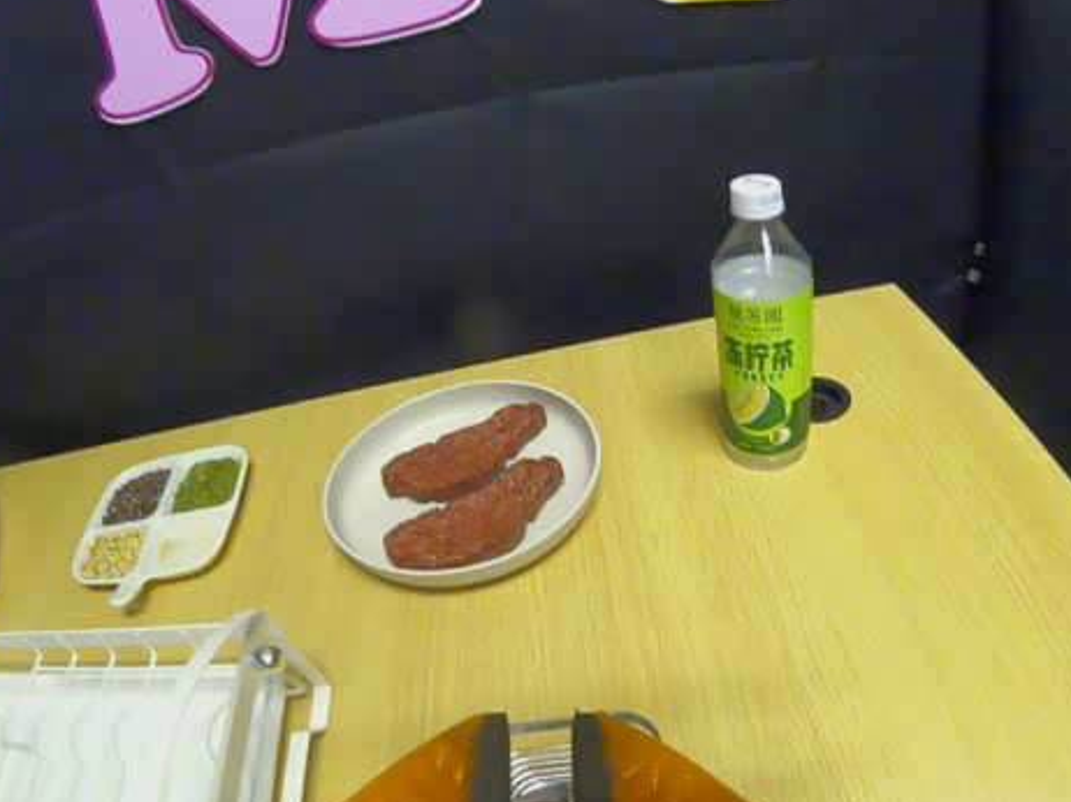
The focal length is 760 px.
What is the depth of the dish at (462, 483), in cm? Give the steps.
True span ≈ 20.2 cm
Edges: (334, 544), (591, 425)
Span in the image = √((591 - 334)² + (544 - 425)²) = 283 px
Distance from the camera = focal length · true span / span in the image = 760 · 20.2 / 283 = 54.2 cm
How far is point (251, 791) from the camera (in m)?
0.339
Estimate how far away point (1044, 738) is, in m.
0.283
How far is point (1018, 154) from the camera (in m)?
0.679
